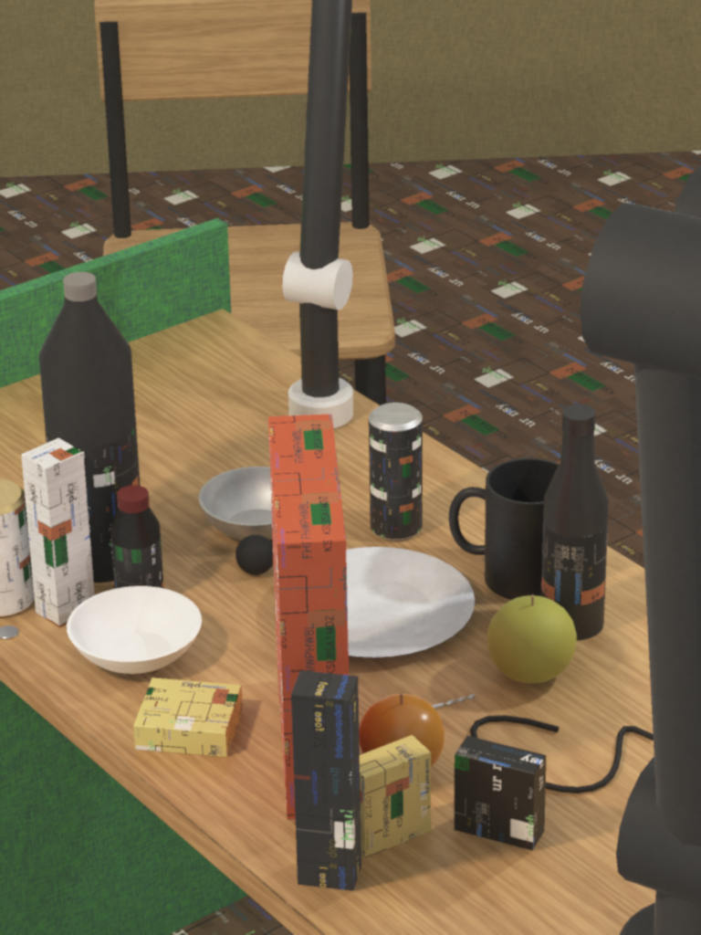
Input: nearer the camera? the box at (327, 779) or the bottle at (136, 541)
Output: the box
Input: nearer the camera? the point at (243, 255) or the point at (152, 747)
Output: the point at (152, 747)
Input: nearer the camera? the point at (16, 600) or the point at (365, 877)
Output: the point at (365, 877)
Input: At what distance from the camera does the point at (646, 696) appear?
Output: 8.0 ft
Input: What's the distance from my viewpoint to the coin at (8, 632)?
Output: 8.4 ft
